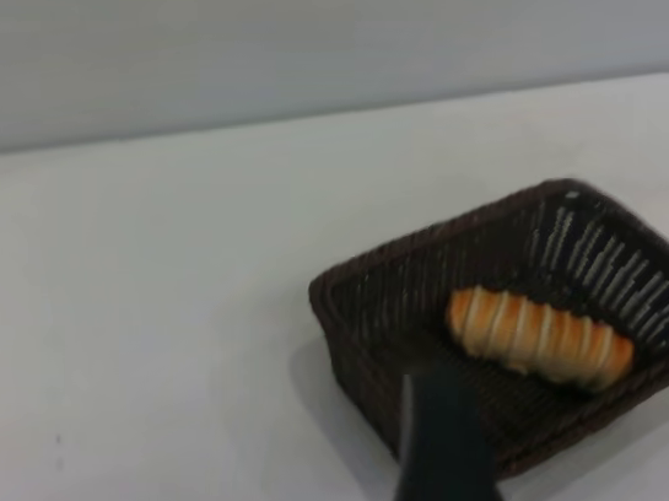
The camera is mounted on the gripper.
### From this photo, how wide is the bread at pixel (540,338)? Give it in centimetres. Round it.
~6 centimetres

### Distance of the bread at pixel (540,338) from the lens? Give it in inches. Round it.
~24 inches

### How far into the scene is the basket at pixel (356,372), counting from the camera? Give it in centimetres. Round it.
~54 centimetres

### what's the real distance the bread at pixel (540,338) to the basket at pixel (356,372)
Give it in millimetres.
~164 millimetres

